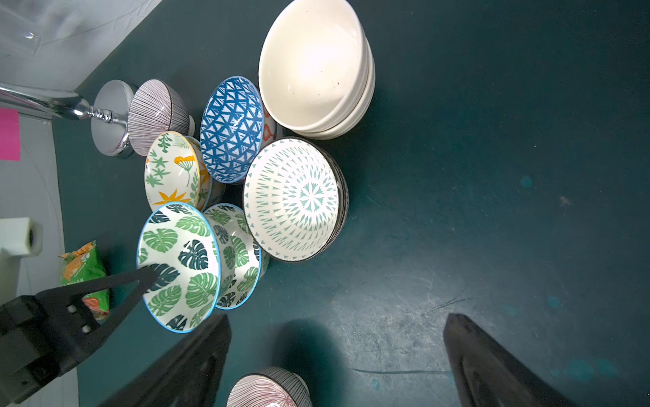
Q: Calculate the tool-frame translation, excluding approach, that aligns the gripper with the cream bowls at (317, 67).
A: Move the gripper 1.4 centimetres to the left and 9.9 centimetres up.
Q: my fingertips and the white lattice bowl at (291, 199), less than 12 centimetres apart?
A: Nope.
Q: tcp to the cream bowls at (317, 67) along the approach axis, how far
A: About 23.7 centimetres along the axis.
